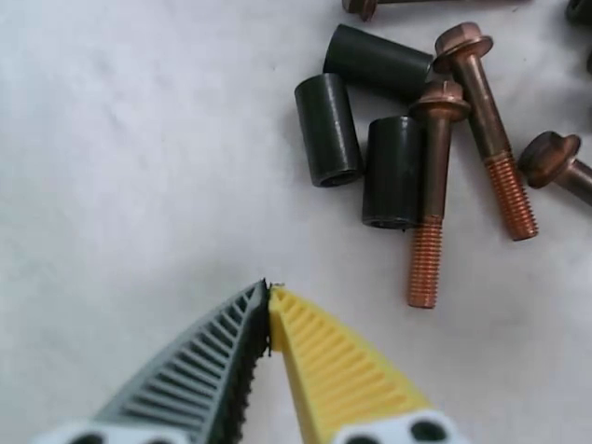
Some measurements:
Work out how far the surface at (x=550, y=230) is from the surface at (x=46, y=200). I need it in millimetres.
approx. 193 mm

distance the surface at (x=335, y=210) and the surface at (x=314, y=298)
I need it in millimetres.
approx. 34 mm

I need to know: is the surface at (x=46, y=200) nearer the camera than the surface at (x=450, y=391) is? (Y/N)
N

